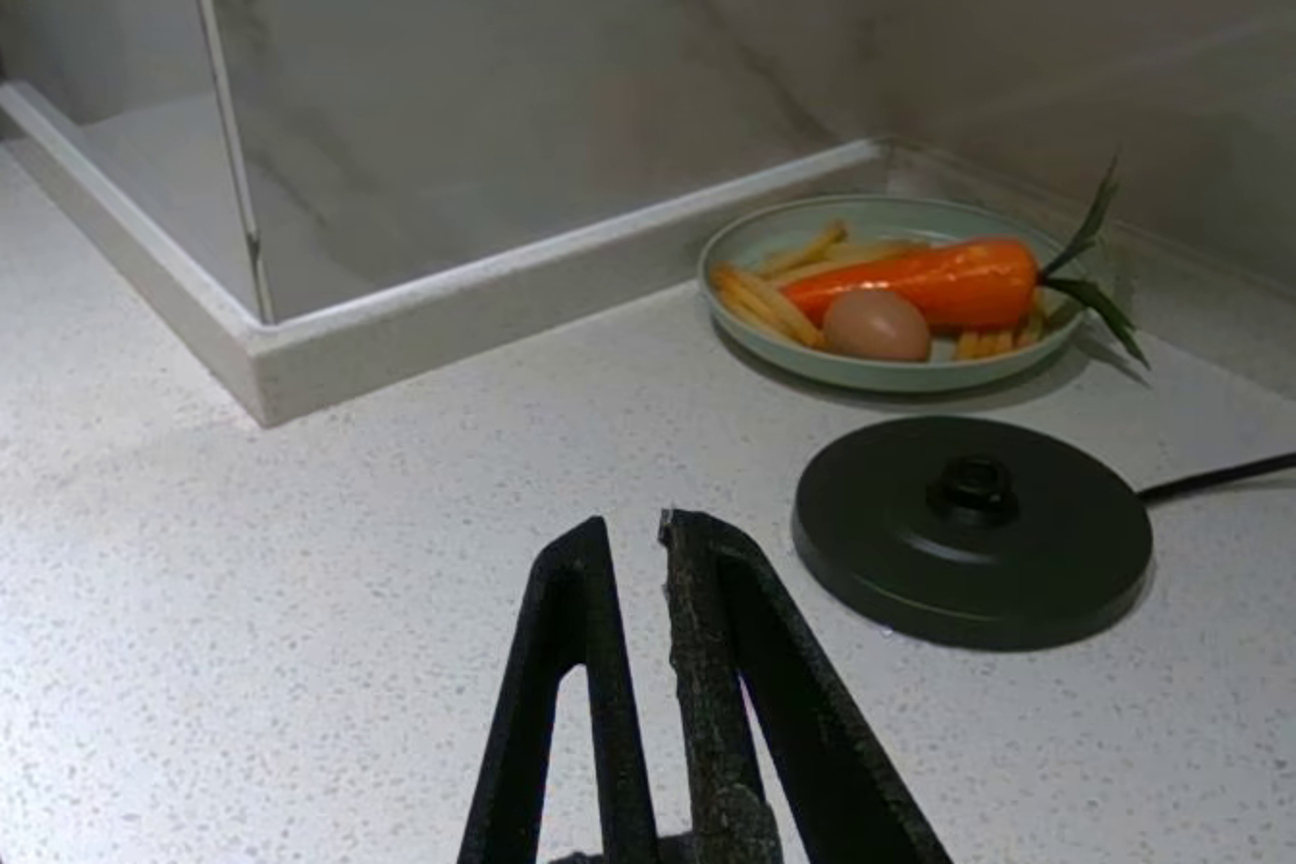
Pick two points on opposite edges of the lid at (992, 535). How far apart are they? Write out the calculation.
Actual size ≈ 13.7 cm
Opposite edges: (794, 513), (1151, 553)
Apparent size = √((1151 - 794)² + (553 - 513)²) = 359 px
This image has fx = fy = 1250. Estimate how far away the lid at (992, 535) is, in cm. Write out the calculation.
Depth = focal length × actual size / apparent size = 1250 × 13.7 / 359 = 47.7 cm
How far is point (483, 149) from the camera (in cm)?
60.9
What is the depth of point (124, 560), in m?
0.526
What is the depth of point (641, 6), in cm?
61.6
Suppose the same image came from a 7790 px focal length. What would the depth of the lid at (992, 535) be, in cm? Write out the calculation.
Depth = focal length × actual size / apparent size = 7790 × 13.7 / 359 = 297.3 cm
